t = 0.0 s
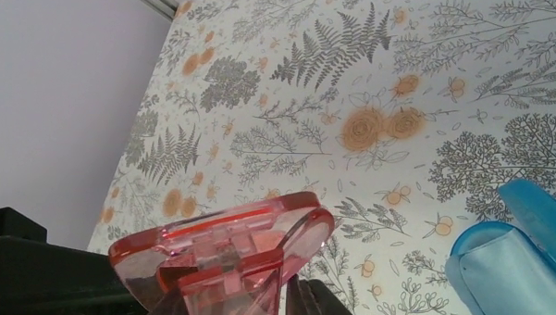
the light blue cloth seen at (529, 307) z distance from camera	253 mm.
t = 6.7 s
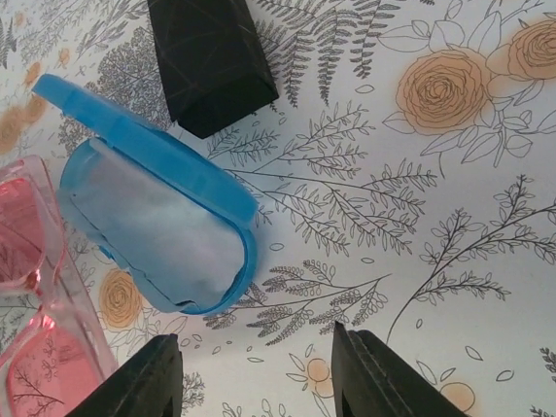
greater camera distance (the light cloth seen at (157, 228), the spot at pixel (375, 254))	The light cloth seen at (157, 228).
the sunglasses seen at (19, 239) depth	171 mm.
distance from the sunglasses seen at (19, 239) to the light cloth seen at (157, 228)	87 mm.
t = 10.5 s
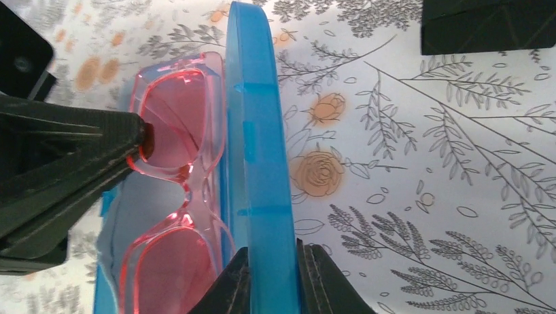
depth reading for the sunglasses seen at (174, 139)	123 mm.
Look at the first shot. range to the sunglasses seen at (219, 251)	82 mm.
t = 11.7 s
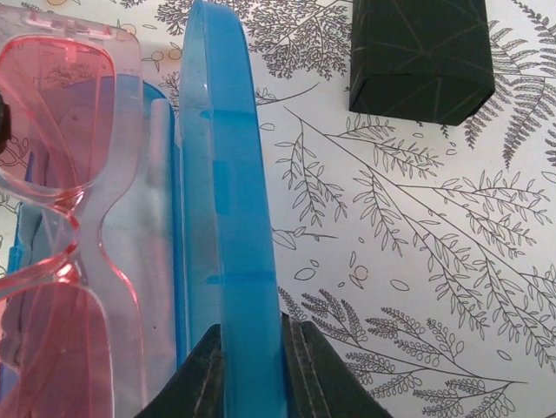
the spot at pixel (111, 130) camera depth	110 mm.
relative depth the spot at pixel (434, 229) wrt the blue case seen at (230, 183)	81 mm.
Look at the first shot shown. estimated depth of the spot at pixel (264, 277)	89 mm.
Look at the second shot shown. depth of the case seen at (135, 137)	169 mm.
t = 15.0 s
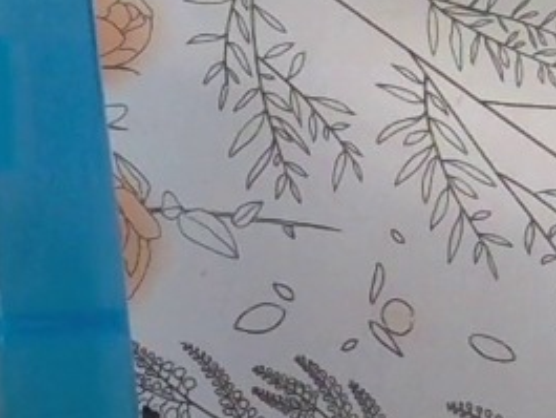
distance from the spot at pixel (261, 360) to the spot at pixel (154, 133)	44 mm.
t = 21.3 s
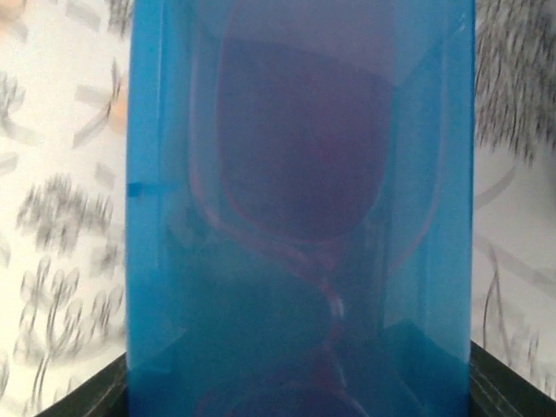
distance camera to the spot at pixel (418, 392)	66 mm.
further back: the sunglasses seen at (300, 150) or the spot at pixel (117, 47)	The spot at pixel (117, 47).
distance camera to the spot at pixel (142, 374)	72 mm.
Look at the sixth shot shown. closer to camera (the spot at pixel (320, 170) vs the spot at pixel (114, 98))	The spot at pixel (320, 170).
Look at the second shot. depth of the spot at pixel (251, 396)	203 mm.
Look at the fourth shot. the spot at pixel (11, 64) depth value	106 mm.
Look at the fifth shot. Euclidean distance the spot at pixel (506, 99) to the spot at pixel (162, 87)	63 mm.
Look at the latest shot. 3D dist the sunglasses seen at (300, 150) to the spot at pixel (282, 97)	9 mm.
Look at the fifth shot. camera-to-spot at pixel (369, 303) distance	162 mm.
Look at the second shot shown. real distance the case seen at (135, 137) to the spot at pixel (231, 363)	122 mm.
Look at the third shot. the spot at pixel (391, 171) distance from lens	148 mm.
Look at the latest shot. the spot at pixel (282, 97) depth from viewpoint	68 mm.
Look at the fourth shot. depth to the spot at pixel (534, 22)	205 mm.
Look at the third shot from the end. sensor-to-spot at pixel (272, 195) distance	166 mm.
